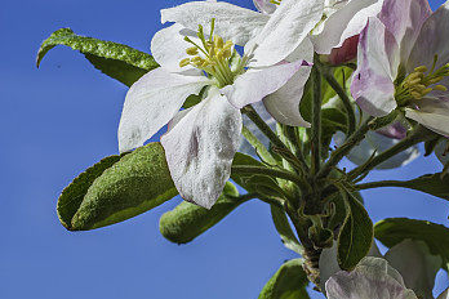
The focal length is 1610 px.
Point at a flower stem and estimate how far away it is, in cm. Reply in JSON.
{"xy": [386, 154], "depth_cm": 27.2}
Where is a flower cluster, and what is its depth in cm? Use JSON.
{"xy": [312, 170], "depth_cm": 27.1}
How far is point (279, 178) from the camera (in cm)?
27.2
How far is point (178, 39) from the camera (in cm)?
26.8
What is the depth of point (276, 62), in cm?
25.0
